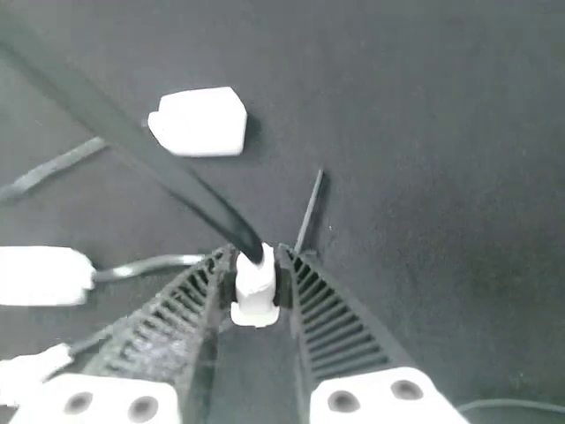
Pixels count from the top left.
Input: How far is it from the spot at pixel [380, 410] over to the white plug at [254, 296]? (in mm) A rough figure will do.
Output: Somewhere around 52 millimetres.
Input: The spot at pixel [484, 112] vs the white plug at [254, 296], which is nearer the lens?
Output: I'd say the white plug at [254, 296].
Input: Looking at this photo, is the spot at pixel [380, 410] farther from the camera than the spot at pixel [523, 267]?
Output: no
